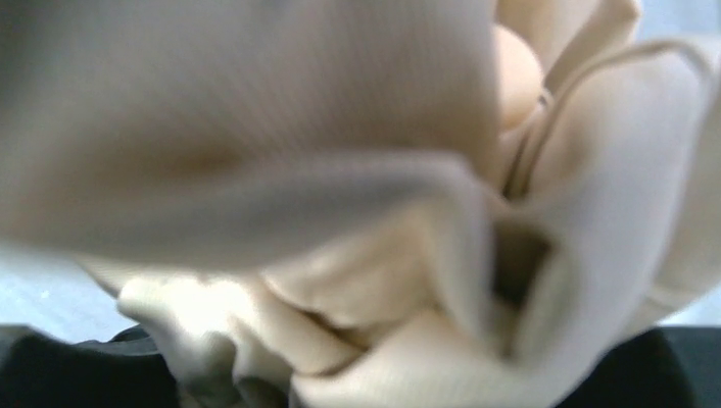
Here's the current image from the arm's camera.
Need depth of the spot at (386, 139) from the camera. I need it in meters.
0.064
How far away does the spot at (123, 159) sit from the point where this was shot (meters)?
0.062
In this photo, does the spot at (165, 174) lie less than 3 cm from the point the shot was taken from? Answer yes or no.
No
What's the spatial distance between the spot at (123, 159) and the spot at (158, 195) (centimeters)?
0.7
